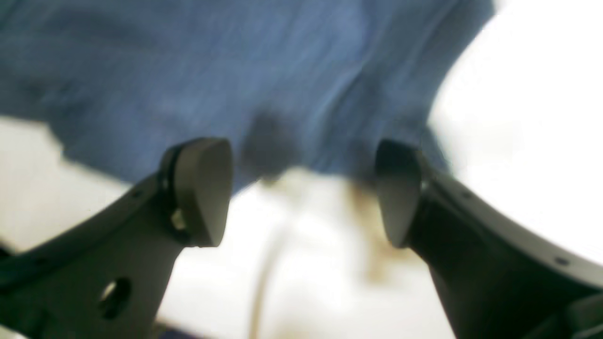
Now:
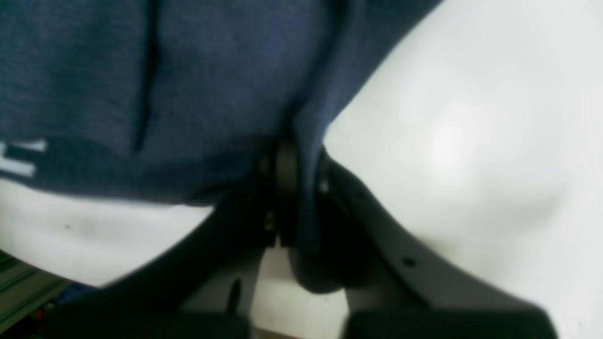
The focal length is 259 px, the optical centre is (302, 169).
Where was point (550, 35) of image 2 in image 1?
[539, 153]
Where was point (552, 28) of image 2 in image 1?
[539, 148]
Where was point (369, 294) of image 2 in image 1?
on the gripper
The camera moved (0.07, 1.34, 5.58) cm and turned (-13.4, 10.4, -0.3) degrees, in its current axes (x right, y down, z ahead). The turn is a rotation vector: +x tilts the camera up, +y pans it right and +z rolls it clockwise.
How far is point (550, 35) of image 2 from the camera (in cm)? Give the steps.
Match in image 1: (539, 153)
Lens distortion: small
Without the rotation = (539, 153) rotated by (13.4, -10.4, 0.3) degrees = (471, 97)
Shift in x = 471 - 550 = -79 px
Pixels from centre = 471 - 302 = 169 px
Depth = (focal length × move right - pixels from centre × move ahead) / shift = (259 × 0.07 - 169 × 5.58) / (-79) = (18.13 - 943.02) / (-79) = -924.89 / (-79) = 11.7 cm
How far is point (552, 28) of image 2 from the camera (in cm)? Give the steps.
Match in image 1: (539, 148)
Lens distortion: small
Without the rotation = (539, 148) rotated by (13.4, -10.4, 0.3) degrees = (472, 93)
Shift in x = 472 - 552 = -80 px
Pixels from centre = 472 - 302 = 170 px
Depth = (focal length × move right - pixels from centre × move ahead) / shift = (259 × 0.07 - 170 × 5.58) / (-80) = (18.13 - 948.6) / (-80) = -930.47 / (-80) = 11.6 cm
